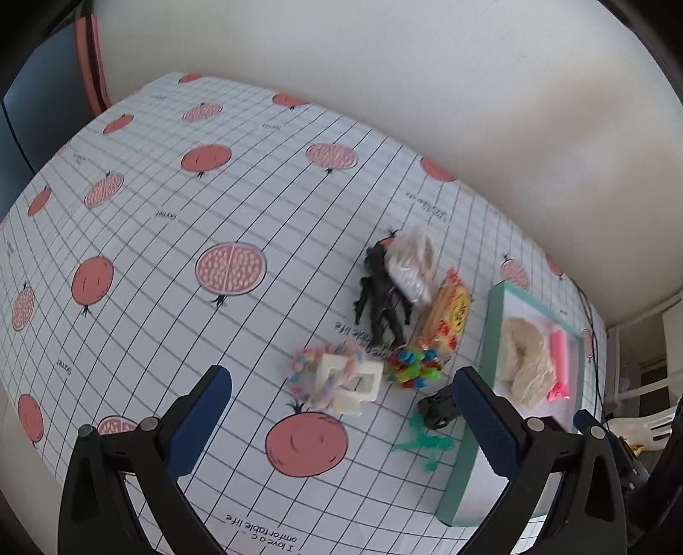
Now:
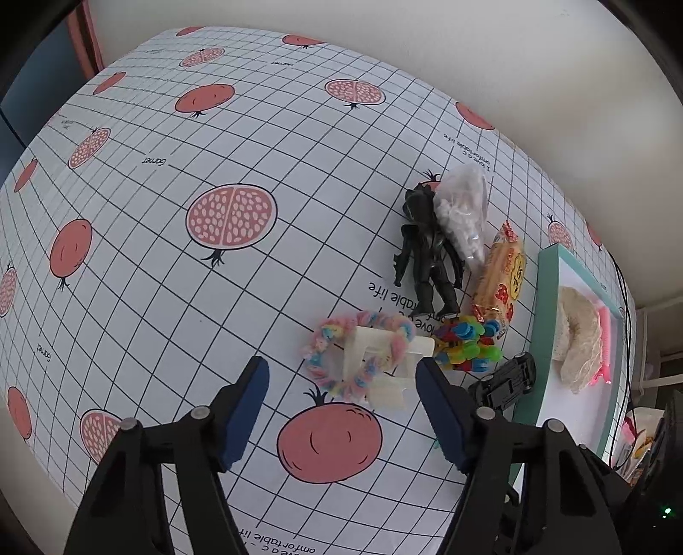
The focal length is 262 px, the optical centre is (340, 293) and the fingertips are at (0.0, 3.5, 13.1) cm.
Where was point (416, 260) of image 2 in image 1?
[371, 304]
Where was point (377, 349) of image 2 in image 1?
[336, 370]
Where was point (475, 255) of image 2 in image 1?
[420, 298]
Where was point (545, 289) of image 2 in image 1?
[492, 320]
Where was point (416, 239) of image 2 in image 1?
[371, 288]
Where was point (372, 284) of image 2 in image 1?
[338, 323]
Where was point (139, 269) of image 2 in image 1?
[158, 306]
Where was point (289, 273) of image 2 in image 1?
[275, 315]
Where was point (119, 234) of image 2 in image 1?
[138, 275]
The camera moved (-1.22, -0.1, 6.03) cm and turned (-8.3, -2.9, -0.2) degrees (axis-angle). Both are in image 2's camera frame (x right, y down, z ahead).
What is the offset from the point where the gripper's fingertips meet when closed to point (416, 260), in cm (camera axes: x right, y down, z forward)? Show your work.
In image 1: (371, 304)
Lens distortion: too large to triangulate
Depth ≈ 18.1 cm
Right of the camera ≈ 5.4 cm
Down from the camera ≈ -2.3 cm
Offset = (right, down, depth) − fingertips = (5.4, -2.3, 18.1) − (0.0, 3.5, 13.1) = (5.4, -5.8, 5.0) cm
Between the fingers? no
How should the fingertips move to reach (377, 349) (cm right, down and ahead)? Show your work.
In image 1: (336, 370)
Lens distortion: small
With the camera's turn undone = (336, 370) rotated by (8.3, 2.9, 0.2) degrees = (349, 330)
Disparity in x = 349 − 377 = -28 px
Pixels from centre = 349 − 340 = 9 px
Depth = (focal length × move right − pixels from centre × move ahead) ÷ disparity = (262 × (-1.22) − 9 × 6.03) ÷ (-28) = (-319.64 − 54.27) ÷ (-28) = -373.91 ÷ (-28) = 13.4 cm
Right of the camera = (x − centre x) × depth ÷ focal length = (377 − 340) × 13.4 ÷ 262 = 1.9 cm
Down from the camera = (y − centre y) × depth ÷ focal length = (349 − 293) × 13.4 ÷ 262 = 2.9 cm
Offset = (right, down, depth) − fingertips = (1.9, 2.9, 13.4) − (0.0, 3.5, 13.1) = (1.9, -0.6, 0.3) cm
Between the fingers? yes
